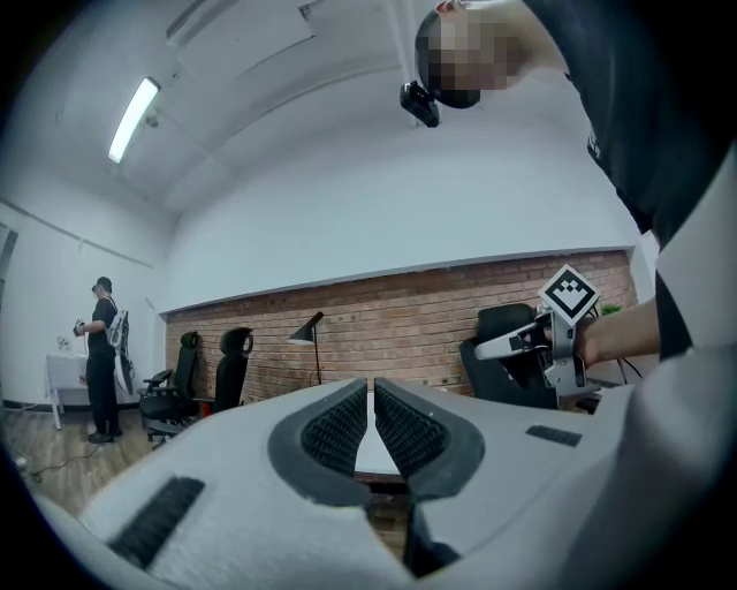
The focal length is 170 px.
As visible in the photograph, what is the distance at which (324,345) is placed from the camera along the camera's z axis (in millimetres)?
1079

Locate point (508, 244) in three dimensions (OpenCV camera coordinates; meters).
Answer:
(0.806, -0.282, 0.815)

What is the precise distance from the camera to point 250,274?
3.920ft

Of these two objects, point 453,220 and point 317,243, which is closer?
point 453,220

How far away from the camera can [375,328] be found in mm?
1026

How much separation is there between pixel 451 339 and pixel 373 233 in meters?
0.774

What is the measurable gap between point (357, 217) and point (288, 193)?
2.512 feet

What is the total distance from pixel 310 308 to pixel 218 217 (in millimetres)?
1744

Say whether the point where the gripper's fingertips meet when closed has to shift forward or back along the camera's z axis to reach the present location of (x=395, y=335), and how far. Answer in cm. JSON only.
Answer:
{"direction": "forward", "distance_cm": 88.0}

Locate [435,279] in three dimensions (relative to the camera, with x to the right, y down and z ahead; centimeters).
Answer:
(41.3, -8.9, 100.9)

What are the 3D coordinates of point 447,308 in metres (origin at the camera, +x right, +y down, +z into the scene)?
(0.464, 0.083, 0.956)

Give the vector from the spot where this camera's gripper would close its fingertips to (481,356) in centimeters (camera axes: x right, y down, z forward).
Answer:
(16.0, 3.9, 11.1)

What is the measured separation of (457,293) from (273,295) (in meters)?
1.312

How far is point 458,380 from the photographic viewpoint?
2.778ft

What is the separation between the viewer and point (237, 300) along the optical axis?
136.7cm

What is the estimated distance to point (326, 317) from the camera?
44.06 inches

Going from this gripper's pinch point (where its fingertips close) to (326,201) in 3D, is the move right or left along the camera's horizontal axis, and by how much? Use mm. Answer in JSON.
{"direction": "left", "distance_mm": 312}

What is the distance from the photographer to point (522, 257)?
32.64 inches

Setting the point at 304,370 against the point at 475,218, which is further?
the point at 304,370

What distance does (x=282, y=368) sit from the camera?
3.648 feet

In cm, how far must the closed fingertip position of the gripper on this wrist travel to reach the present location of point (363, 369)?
96.3

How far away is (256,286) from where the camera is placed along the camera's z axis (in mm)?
1151

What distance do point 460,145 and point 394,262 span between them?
46.19 inches

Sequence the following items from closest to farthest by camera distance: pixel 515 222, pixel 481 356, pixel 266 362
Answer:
pixel 481 356, pixel 515 222, pixel 266 362

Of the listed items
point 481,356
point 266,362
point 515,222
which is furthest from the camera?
point 266,362

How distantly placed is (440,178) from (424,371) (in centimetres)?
124.8
